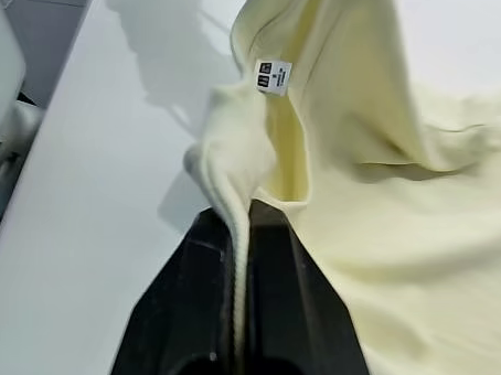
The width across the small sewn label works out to 14 mm.
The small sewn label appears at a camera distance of 138 mm.
